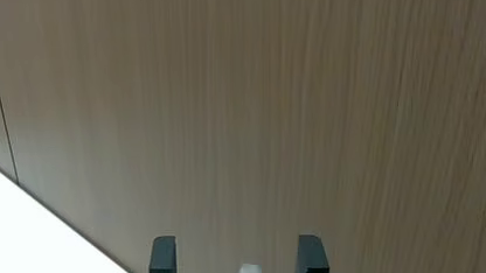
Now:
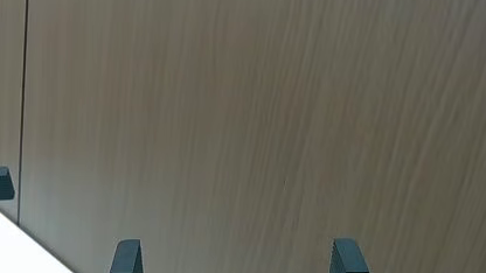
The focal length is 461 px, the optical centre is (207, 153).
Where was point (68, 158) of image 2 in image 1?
[37, 115]
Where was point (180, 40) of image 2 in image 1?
out of view
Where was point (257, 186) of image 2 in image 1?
[180, 118]
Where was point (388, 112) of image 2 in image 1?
[272, 18]
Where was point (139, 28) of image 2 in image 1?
out of view
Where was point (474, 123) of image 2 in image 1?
[351, 14]
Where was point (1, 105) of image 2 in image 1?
out of view
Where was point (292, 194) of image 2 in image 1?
[209, 122]
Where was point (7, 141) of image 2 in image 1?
out of view
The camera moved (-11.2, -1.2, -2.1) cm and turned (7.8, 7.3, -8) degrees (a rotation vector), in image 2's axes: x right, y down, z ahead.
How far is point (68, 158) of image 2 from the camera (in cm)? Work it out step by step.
Same point in image 1: (37, 115)
Lens distortion: small
Without the rotation = (37, 115) rotated by (-7.8, -7.3, 8) degrees = (-29, 149)
Shift in x = -29 - 68 = -97 px
Pixels from centre = -29 - 207 = -236 px
Depth = (focal length * move right - pixels from centre * move ahead) / shift = (461 * (-11.2) - (-236) * (-2.1)) / (-97) = (-5163.2 - 495.6) / (-97) = -5658.8 / (-97) = 58.3 cm
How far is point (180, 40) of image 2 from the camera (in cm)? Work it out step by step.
Same point in image 1: out of view, so can't triangulate
Depth ≈ 42.9 cm
